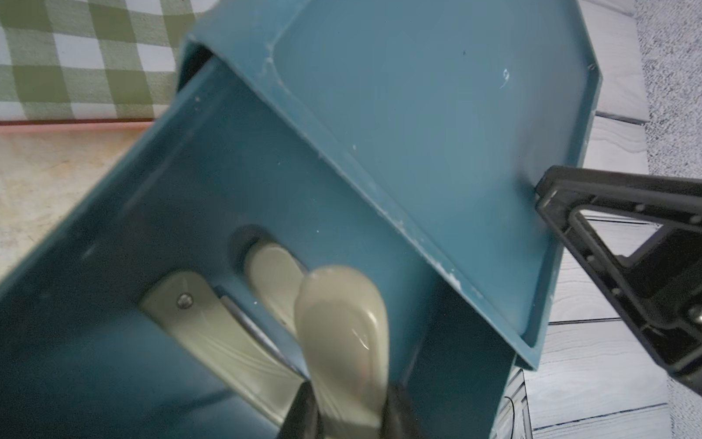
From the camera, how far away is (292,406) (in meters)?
0.080

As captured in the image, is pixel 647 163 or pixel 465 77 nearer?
pixel 465 77

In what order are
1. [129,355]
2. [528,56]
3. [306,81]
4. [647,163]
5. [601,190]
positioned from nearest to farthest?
[306,81] → [129,355] → [601,190] → [528,56] → [647,163]

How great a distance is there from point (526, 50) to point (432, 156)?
0.094 metres

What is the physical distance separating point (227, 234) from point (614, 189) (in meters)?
0.155

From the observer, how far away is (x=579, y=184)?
0.128 meters

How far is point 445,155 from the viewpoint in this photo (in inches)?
4.33

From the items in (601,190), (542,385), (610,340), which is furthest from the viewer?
(542,385)

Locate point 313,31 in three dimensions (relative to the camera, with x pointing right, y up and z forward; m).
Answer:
(-0.010, 0.046, 0.077)

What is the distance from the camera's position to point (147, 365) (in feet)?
0.348

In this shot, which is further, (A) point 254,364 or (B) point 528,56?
(B) point 528,56

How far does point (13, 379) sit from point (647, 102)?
61.6cm

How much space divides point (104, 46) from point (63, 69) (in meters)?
0.031

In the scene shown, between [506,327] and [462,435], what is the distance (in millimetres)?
63

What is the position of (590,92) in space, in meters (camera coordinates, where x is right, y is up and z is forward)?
(0.160, 0.080, 0.202)

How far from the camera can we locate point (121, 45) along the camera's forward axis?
218mm

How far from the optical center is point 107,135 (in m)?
0.220

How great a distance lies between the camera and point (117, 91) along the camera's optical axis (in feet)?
0.689

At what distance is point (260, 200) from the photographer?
0.413ft

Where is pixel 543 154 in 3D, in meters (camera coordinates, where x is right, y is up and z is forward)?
(0.103, 0.032, 0.161)

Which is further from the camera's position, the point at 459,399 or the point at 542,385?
the point at 542,385

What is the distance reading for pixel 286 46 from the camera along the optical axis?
2.83 inches

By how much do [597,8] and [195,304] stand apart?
53.6 cm
